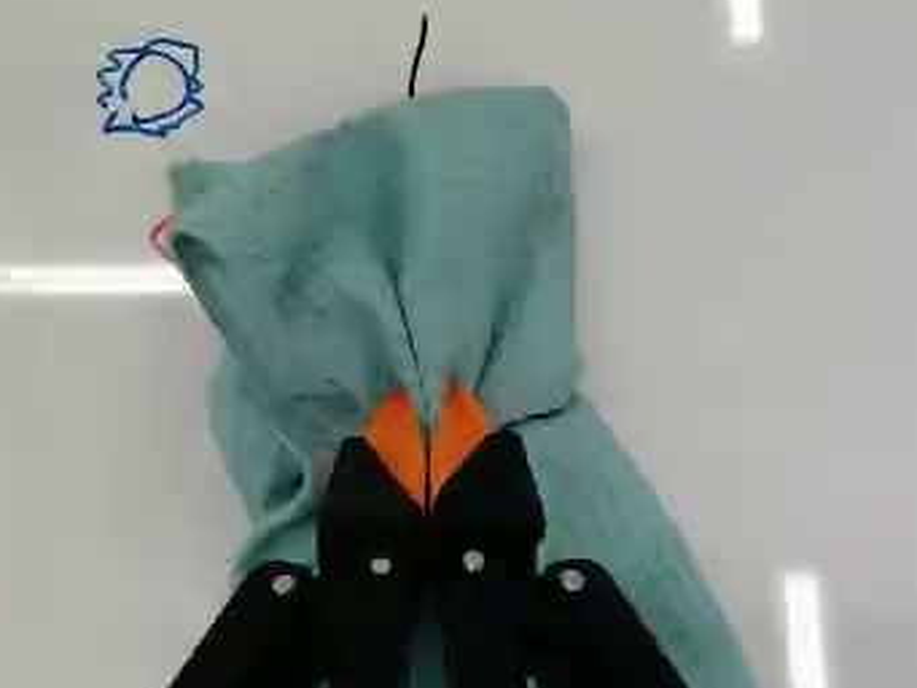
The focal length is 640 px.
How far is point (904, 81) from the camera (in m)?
0.239
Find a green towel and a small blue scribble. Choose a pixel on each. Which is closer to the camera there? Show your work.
Green towel: pixel (383, 253), depth ≈ 19.1 cm
Small blue scribble: pixel (178, 57), depth ≈ 24.4 cm
Depths: 19.1 < 24.4
Closer: green towel
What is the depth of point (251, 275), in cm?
18.7
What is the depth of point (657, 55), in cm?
24.2
